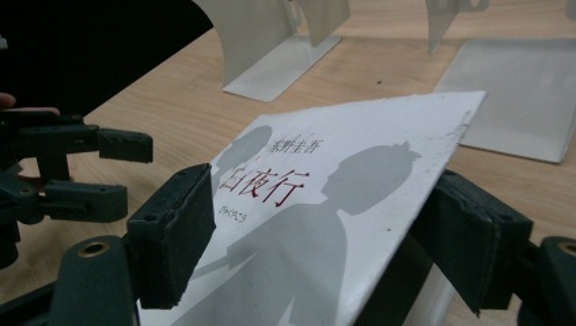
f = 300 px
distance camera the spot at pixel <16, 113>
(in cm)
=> 21 cm
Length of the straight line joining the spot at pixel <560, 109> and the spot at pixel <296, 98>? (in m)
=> 0.19 m
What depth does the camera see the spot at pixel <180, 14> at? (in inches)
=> 32 in
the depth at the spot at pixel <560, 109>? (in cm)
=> 18 cm
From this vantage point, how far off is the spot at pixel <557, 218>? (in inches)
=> 5 in
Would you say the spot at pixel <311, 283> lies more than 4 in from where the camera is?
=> no
